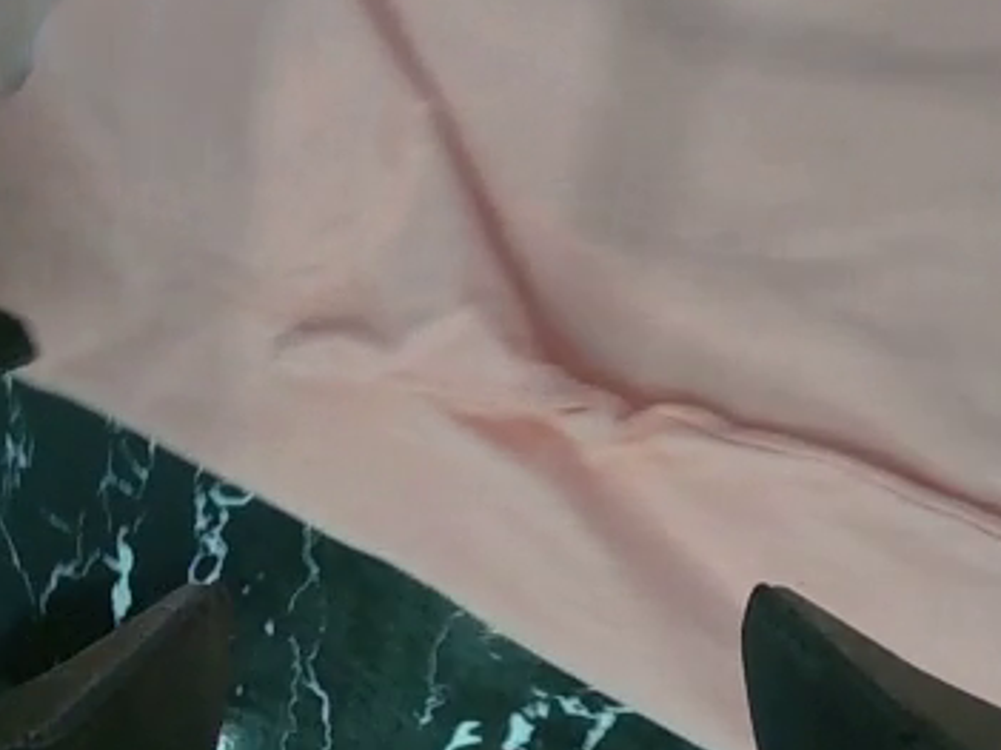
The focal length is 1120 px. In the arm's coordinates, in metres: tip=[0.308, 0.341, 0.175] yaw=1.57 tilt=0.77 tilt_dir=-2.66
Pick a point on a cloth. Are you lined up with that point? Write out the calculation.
Cloth: pixel (645, 192)
Where the gripper would land, going straight down: (742, 425)
Error right in the image ~ -0.026 m
Error up in the image ~ 0.060 m
Image right, in the arm's axes = (cos(yaw), sin(yaw)) = (cos(1.57), sin(1.57)) = (0.001, 1.000)
Image up, in the arm's axes = (-sin(yaw), cos(yaw)) = (-1.000, 0.001)
Move = error right * image right + error up * image up = -0.026 * (0.001, 1.000) + 0.060 * (-1.000, 0.001) = (-0.060, -0.026) m
Target = tip + move = (0.308, 0.341) + (-0.060, -0.026) = (0.248, 0.315) m
Distance to move = sqrt((-0.060)**2 + (-0.026)**2) = 0.065 m
Lined up (within 0.02 m)? 0.065 >= 0.02, so no
